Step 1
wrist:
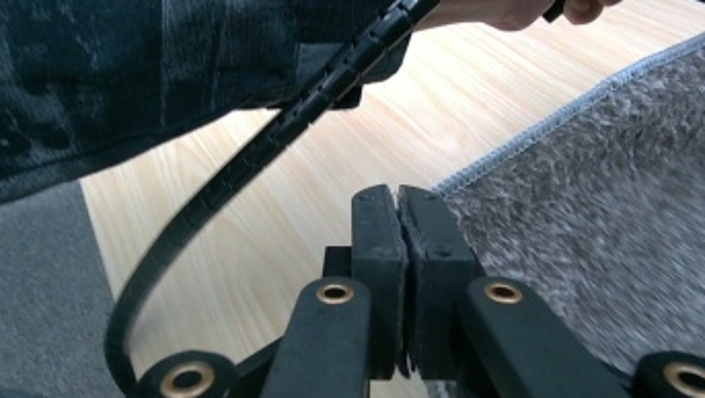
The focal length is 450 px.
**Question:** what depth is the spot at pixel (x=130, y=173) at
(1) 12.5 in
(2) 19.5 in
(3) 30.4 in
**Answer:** (1) 12.5 in

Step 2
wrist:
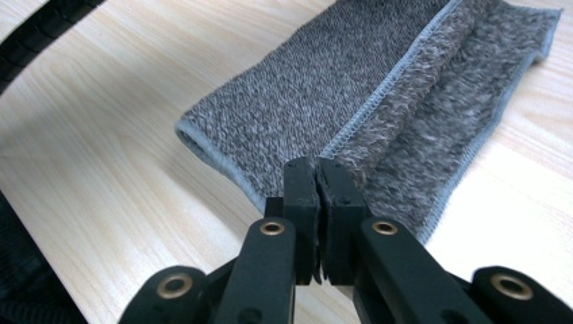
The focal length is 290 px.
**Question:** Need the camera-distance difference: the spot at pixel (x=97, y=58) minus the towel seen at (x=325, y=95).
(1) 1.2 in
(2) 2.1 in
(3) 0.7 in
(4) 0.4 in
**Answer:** (2) 2.1 in

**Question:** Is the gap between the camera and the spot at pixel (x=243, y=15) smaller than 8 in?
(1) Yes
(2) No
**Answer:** (2) No

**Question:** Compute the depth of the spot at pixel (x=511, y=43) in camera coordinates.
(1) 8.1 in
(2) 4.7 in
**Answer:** (1) 8.1 in

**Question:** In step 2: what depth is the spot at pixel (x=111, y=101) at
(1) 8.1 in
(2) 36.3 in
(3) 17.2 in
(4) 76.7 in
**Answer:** (1) 8.1 in

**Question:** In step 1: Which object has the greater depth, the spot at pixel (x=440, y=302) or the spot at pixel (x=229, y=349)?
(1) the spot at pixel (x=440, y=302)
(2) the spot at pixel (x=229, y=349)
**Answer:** (2) the spot at pixel (x=229, y=349)

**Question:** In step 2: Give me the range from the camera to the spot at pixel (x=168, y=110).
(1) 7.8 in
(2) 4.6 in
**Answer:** (1) 7.8 in

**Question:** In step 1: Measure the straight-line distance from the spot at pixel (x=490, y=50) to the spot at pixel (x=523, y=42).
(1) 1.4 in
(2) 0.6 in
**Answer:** (1) 1.4 in

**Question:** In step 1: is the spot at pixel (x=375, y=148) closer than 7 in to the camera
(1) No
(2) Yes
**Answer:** (1) No

